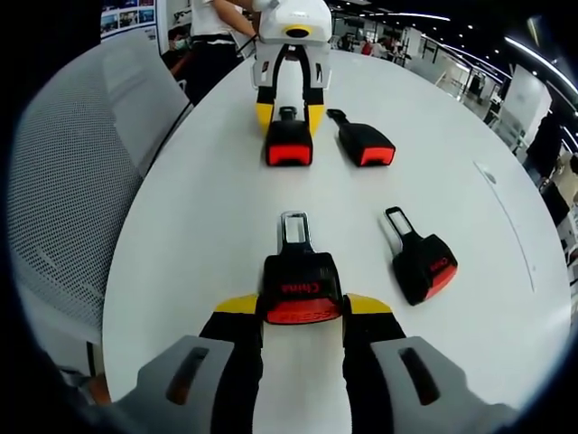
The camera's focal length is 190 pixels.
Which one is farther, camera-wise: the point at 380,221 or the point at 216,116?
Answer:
point at 216,116
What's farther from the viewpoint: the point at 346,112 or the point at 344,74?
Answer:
point at 344,74
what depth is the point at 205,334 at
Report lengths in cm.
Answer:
6.3
